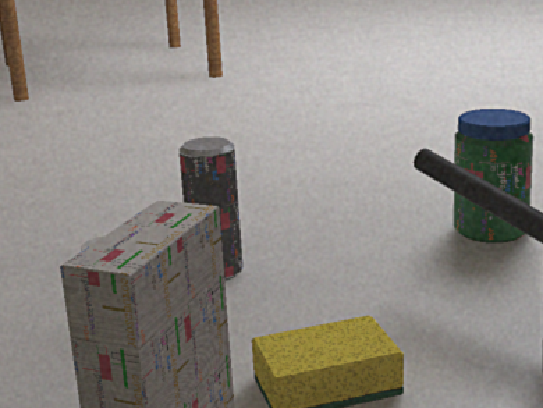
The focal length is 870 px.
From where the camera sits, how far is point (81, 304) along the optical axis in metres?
0.436

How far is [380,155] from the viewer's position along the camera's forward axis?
1195mm

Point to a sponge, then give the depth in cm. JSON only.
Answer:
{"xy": [326, 368], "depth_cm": 62.2}

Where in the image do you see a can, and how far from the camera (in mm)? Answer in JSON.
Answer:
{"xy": [215, 188], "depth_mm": 808}

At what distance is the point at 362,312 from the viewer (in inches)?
30.37

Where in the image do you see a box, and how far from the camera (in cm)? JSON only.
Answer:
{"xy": [155, 358], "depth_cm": 44.8}

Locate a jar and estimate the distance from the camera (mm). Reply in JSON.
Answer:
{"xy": [497, 162], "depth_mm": 859}

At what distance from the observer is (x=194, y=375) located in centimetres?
49.1

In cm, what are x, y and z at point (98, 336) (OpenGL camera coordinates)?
(-8.7, -6.6, -43.9)

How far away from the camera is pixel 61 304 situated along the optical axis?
0.820 meters

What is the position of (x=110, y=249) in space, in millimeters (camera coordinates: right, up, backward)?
(-83, -24, -447)

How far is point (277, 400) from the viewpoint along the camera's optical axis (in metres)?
0.618

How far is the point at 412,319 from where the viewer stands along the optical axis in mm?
754

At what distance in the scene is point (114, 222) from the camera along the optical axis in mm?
1012
